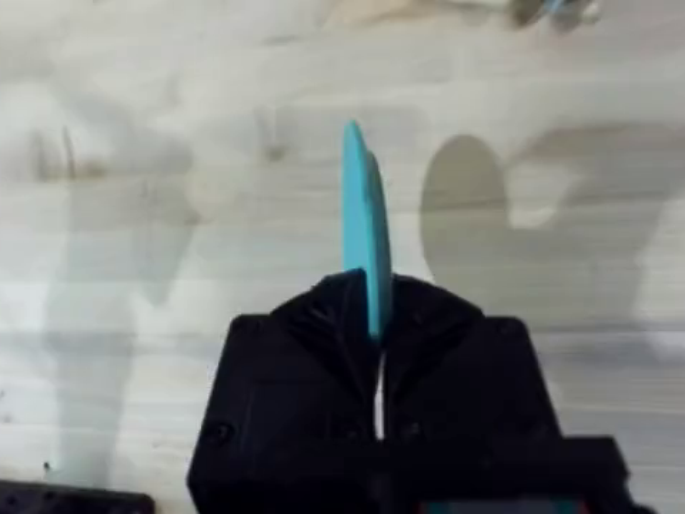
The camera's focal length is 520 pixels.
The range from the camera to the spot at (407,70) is 373 mm.
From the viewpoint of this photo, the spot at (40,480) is 535 mm away.
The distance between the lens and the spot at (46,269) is 503 mm.
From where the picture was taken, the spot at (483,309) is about 379 mm away.
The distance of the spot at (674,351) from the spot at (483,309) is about 129 mm.
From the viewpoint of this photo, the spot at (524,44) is 345 mm away.
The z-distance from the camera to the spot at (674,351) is 341 mm.
